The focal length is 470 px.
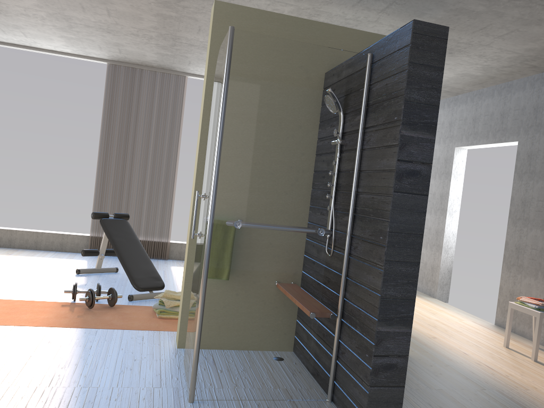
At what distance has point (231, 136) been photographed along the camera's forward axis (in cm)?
257

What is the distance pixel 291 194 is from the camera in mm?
2675

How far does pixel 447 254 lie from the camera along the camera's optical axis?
637 cm

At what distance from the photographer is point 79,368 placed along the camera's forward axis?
114 inches

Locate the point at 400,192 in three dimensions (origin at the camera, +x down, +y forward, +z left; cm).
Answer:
(-6, 238, -65)

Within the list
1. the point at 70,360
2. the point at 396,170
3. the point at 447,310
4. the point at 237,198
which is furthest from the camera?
the point at 447,310

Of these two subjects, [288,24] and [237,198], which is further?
[288,24]

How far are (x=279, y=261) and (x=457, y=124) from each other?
4.59 meters

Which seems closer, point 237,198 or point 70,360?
point 237,198

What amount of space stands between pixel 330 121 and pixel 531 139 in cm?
336

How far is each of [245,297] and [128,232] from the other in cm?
301

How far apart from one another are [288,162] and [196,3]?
2.25m

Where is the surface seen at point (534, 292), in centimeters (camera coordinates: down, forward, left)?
(90, 478, -266)

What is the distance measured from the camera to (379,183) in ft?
8.24

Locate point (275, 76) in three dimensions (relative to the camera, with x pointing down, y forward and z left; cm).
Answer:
(-71, 261, -2)

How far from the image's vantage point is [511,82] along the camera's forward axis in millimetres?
5403

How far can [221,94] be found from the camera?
260 centimetres

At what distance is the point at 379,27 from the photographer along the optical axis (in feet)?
13.8

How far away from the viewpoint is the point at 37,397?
2483 mm

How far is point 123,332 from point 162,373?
808 millimetres

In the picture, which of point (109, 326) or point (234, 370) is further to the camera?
point (109, 326)

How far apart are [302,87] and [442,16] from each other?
1.88m

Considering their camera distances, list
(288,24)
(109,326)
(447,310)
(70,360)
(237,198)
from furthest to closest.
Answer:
(447,310), (109,326), (288,24), (70,360), (237,198)
